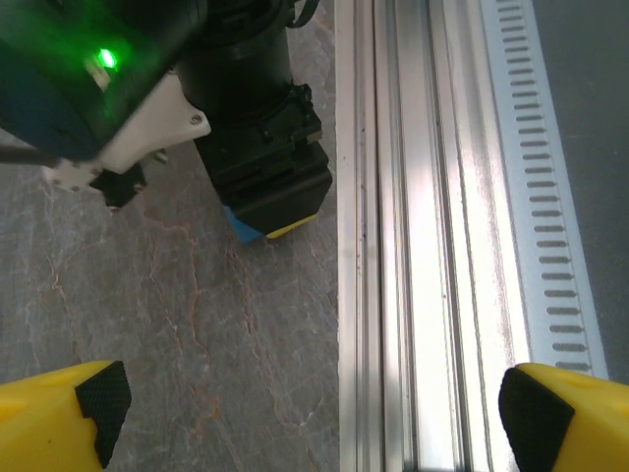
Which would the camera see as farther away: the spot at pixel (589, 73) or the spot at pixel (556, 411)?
the spot at pixel (589, 73)
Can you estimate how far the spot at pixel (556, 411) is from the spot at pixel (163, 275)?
Roughly 28.4 centimeters in a straight line.
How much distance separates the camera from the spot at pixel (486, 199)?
27.4 centimeters, roughly.
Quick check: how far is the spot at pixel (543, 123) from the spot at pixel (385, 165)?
About 11.8 centimeters, straight-line.
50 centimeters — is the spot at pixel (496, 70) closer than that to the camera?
Yes.
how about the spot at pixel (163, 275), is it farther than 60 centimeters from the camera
No.
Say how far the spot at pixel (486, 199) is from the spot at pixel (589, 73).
The distance is about 12.9 centimeters.
